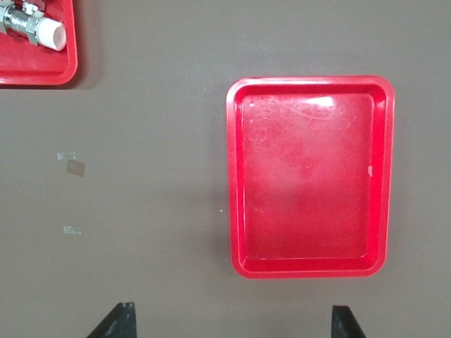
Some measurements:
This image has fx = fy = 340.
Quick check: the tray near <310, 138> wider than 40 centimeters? No
